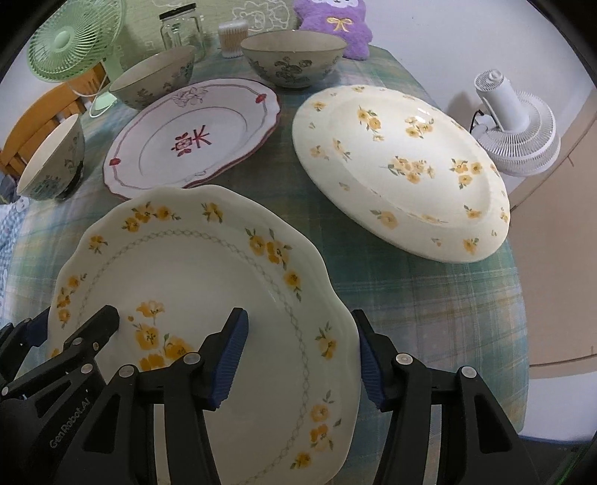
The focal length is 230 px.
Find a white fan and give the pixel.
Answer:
(518,123)

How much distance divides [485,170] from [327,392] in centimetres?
23.0

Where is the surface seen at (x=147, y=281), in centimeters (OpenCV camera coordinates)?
(-10.3, 1.8, 13.4)

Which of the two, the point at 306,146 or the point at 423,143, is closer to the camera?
the point at 306,146

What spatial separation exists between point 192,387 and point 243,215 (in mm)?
89

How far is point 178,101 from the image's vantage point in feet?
0.632

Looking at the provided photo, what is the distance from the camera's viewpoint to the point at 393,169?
0.580 feet

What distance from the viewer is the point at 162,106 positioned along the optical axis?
7.37 inches

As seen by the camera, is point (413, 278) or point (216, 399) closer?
point (216, 399)

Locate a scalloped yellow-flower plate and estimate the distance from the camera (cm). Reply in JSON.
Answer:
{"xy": [194, 269], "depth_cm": 13.6}

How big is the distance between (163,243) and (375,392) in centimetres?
14.8

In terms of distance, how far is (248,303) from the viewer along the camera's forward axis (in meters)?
0.126

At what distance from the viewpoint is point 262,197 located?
16.8cm

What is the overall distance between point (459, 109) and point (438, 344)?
74.9cm

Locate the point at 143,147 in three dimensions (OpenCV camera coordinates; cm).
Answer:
(-16.1, -11.3, 18.1)

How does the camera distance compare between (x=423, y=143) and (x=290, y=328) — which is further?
(x=423, y=143)

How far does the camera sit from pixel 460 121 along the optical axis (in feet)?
1.686

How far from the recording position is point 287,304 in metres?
0.117

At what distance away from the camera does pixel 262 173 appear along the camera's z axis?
0.177 metres

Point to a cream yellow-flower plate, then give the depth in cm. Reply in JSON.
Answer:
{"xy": [403, 168], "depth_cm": 17.8}
